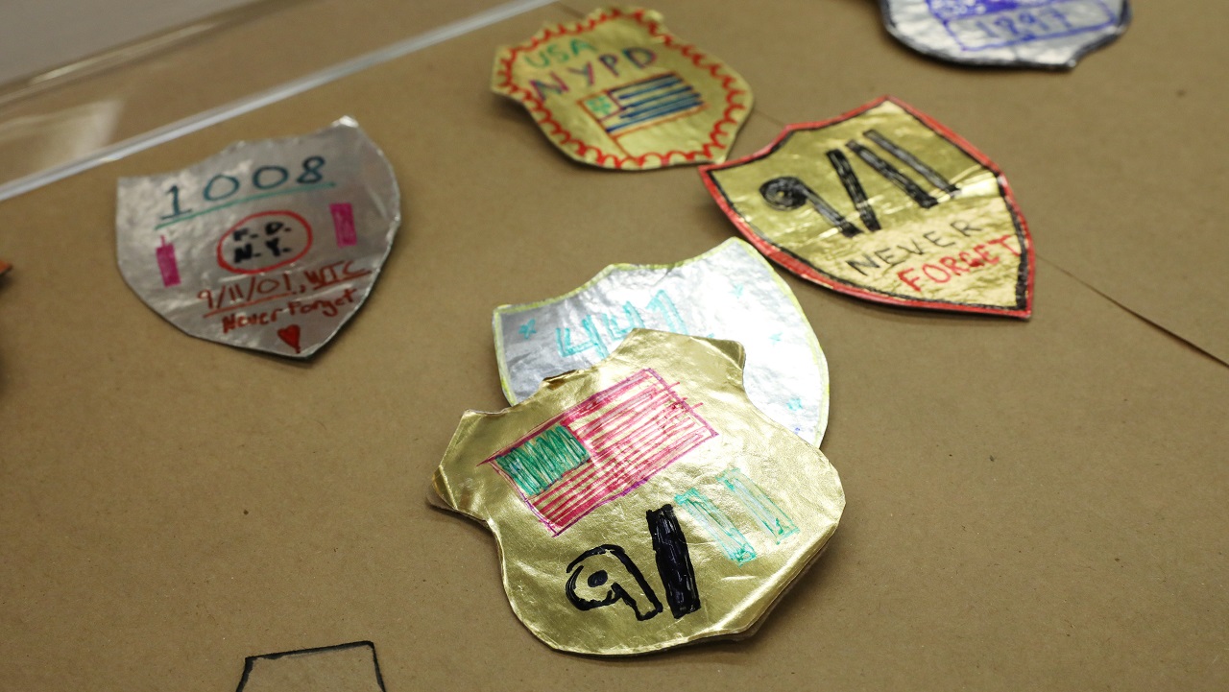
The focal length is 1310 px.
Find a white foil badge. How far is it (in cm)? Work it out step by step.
Location: (681, 310)
Edges: (494, 315), (819, 345)
Size in the image = sqrt((819 - 494)**2 + (345 - 315)**2) = 326 px
True size ~ 8.8 cm
Distance = focal length * true size / size in the image = 1310 * 8.8 / 326 = 35.4 cm
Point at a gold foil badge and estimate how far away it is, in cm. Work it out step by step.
Location: (644, 499)
Edges: (438, 491), (843, 507)
Size in the image = sqrt((843 - 438)**2 + (507 - 491)**2) = 405 px
True size ~ 10.0 cm
Distance = focal length * true size / size in the image = 1310 * 10.0 / 405 = 32.3 cm
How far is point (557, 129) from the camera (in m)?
0.422
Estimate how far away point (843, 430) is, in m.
0.348
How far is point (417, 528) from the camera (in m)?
0.331
